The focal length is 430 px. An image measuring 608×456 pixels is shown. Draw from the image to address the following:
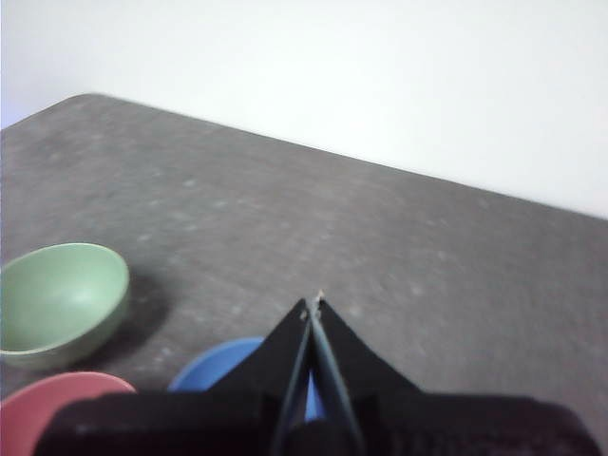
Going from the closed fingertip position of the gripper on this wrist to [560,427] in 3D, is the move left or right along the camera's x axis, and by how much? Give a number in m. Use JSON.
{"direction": "right", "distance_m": 0.031}

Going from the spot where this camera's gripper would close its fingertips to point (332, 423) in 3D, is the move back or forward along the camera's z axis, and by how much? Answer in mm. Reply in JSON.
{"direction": "back", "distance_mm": 44}

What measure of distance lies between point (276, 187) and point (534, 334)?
42.8 centimetres

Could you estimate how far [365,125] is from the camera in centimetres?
75.4

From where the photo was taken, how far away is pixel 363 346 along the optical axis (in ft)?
0.325

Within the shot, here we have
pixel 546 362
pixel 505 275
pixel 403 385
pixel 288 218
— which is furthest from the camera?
pixel 288 218

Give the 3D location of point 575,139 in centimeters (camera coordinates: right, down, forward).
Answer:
(39.0, -13.0, 63.7)

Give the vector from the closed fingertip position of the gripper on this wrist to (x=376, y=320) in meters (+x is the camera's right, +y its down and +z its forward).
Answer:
(0.078, 0.087, 0.378)

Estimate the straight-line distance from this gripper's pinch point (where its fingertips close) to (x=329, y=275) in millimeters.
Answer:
435

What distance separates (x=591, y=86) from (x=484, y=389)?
0.439 m

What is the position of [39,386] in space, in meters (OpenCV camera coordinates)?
(-0.230, 0.135, 0.363)

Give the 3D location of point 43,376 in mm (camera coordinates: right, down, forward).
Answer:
(-276, 155, 442)

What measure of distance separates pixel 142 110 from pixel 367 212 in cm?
55.9

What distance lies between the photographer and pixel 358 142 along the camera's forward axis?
77.8 centimetres

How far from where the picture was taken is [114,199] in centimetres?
67.4

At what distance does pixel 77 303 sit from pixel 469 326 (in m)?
0.459

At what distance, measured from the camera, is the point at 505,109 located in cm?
64.9

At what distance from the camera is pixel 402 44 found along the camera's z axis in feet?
2.138

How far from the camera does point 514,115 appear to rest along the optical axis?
0.651 meters

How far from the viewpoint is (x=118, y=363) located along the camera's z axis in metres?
0.459

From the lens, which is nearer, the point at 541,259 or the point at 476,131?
the point at 541,259

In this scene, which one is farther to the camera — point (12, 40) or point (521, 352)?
point (12, 40)

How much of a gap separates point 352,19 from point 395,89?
126mm

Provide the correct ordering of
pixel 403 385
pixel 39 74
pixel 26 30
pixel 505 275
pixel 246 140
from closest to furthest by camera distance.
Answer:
pixel 403 385 < pixel 505 275 < pixel 246 140 < pixel 26 30 < pixel 39 74

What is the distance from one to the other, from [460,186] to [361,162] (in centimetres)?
17.7

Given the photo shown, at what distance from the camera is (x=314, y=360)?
0.117m

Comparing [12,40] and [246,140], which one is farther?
[12,40]
